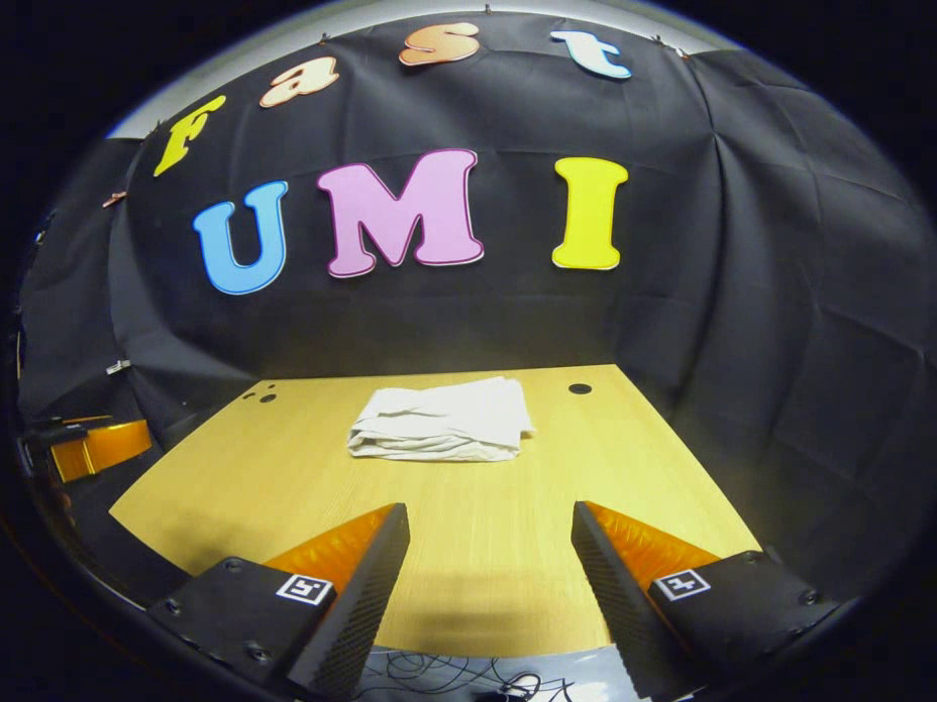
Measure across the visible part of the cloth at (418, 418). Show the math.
Actual size ≈ 32.1 cm
Edge pixels: (357, 418), (529, 418)
Apparent size = 529 - 357 = 172 px
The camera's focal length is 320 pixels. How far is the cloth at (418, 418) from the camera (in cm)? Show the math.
Depth = focal length * actual size / apparent size = 320 * 32.1 / 172 = 59.7 cm
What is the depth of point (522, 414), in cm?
61.4
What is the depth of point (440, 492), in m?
0.455
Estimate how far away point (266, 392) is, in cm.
79.3
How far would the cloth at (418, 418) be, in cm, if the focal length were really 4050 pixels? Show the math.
Depth = focal length * actual size / apparent size = 4050 * 32.1 / 172 = 755.8 cm
